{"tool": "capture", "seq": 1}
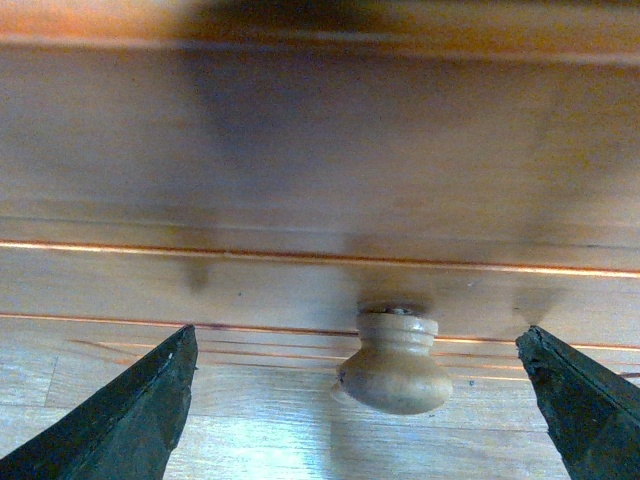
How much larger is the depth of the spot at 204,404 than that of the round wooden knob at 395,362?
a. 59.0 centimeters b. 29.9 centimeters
b
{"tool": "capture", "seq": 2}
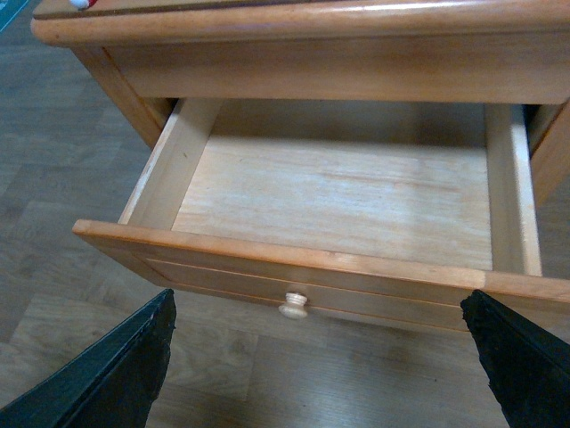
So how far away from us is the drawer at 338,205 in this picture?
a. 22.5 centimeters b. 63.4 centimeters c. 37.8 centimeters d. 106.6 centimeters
c
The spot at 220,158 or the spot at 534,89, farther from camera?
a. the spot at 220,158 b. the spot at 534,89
a
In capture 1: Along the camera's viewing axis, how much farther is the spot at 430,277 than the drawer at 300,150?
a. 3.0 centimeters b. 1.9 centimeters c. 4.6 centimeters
a
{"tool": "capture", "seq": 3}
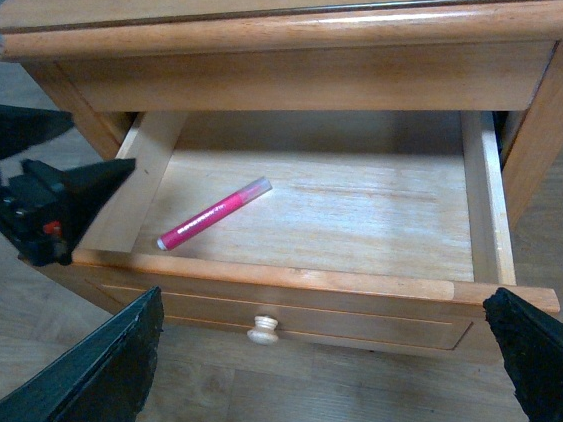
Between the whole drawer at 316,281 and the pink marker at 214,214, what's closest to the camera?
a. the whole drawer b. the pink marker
a
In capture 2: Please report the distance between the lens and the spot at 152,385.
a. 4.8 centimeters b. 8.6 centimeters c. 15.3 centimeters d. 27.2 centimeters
b
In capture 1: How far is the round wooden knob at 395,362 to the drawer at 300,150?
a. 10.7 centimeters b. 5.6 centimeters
b
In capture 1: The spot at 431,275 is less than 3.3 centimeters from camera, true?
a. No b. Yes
a
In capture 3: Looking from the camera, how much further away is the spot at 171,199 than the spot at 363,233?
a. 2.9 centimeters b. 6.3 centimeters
b
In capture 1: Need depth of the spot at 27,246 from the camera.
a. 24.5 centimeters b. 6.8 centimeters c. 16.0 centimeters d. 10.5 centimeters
b
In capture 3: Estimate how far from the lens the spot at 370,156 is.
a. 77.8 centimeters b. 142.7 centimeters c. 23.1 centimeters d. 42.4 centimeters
d
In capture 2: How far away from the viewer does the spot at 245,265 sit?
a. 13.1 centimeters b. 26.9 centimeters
b
